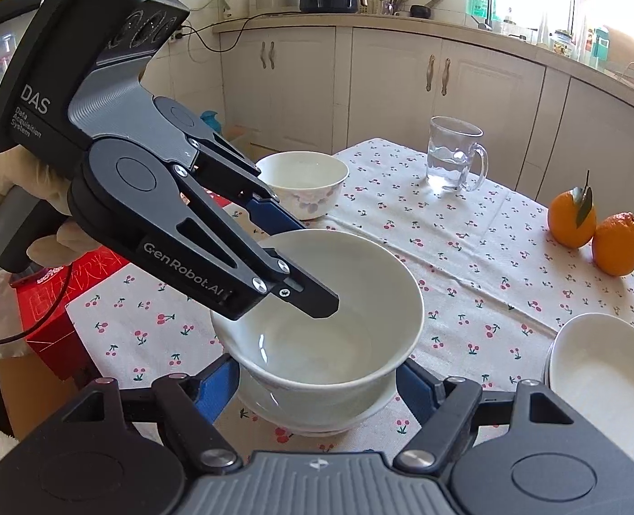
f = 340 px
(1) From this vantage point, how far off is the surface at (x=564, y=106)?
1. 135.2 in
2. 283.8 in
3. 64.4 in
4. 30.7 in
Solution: 4.
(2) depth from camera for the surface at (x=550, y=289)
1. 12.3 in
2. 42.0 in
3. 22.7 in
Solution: 1.
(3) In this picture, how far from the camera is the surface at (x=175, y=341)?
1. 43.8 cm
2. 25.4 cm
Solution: 2.
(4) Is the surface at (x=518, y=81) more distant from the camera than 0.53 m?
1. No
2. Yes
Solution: 2.
